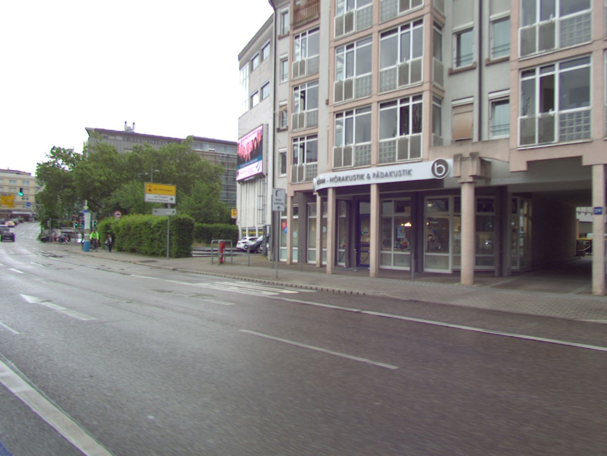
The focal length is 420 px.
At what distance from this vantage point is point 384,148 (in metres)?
16.6

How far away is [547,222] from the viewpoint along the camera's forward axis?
69.4 ft

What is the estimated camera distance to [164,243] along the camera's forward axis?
2886cm

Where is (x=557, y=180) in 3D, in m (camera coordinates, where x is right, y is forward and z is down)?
(8.17, 13.30, -1.46)

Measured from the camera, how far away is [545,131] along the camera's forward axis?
12.5 m

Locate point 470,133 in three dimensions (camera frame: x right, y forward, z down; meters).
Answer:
(6.13, 15.27, -3.37)

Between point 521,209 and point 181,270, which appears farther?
point 181,270

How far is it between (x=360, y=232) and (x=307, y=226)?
11.9 feet

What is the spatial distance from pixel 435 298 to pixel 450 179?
14.6 feet

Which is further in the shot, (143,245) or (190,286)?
(143,245)

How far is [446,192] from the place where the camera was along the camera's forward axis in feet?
59.6

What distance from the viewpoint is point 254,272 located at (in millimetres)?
21030

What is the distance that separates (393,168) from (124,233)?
26992mm

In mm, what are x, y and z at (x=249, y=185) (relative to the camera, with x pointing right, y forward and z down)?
(-6698, 53034, -5220)

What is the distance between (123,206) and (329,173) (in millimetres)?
47417

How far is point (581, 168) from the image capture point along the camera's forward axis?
12.9 meters

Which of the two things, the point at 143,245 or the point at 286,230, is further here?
the point at 143,245

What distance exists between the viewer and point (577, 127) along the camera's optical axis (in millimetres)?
11990

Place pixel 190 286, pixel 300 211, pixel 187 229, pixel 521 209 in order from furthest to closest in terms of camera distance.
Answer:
pixel 187 229 > pixel 300 211 > pixel 521 209 > pixel 190 286

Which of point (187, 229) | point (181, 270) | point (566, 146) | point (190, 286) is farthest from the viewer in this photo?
point (187, 229)

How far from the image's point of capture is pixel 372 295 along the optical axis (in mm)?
12804

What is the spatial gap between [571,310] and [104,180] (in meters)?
66.4

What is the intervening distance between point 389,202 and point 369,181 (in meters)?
3.95
